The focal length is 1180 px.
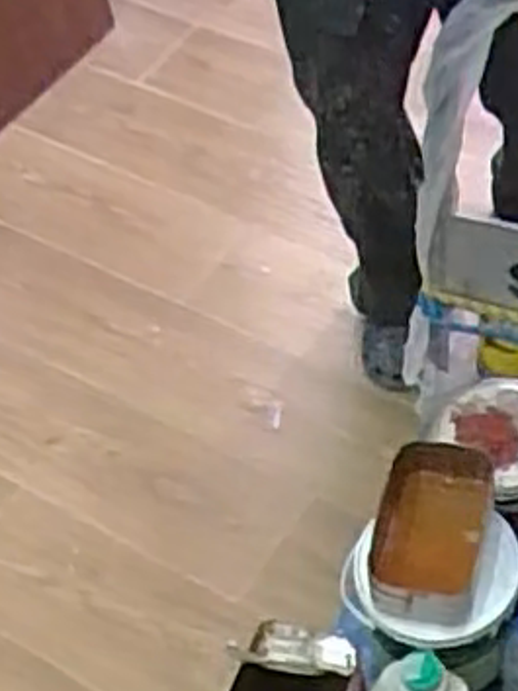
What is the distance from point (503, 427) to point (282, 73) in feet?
3.547

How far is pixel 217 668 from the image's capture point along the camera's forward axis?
1487mm

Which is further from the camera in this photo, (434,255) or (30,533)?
(30,533)

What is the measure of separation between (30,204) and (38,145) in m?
0.130

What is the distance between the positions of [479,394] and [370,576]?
292mm

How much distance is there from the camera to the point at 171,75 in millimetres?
2280

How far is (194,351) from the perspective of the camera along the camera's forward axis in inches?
71.98

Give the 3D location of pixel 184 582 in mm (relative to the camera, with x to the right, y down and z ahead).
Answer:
(-102, 322, 1596)

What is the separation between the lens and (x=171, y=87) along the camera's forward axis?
7.398 feet

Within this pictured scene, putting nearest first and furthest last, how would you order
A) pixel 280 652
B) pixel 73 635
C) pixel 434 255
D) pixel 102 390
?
pixel 280 652, pixel 434 255, pixel 73 635, pixel 102 390

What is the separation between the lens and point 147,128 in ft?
7.228

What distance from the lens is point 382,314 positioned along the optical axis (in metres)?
1.783

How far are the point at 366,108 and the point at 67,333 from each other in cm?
64.6

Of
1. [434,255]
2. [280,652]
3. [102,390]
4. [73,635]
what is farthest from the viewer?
[102,390]

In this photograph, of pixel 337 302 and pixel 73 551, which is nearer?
pixel 73 551

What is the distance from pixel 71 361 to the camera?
1.888 m

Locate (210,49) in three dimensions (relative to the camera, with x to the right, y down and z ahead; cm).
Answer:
(-8.7, -54.6, 230.3)

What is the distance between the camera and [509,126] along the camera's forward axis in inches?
67.31

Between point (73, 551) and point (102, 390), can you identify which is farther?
point (102, 390)

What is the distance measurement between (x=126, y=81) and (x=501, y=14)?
133.3 cm

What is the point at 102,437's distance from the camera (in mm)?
1780

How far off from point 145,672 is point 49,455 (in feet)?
1.352

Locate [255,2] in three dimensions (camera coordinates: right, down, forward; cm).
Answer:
(-0.3, -62.0, 225.6)
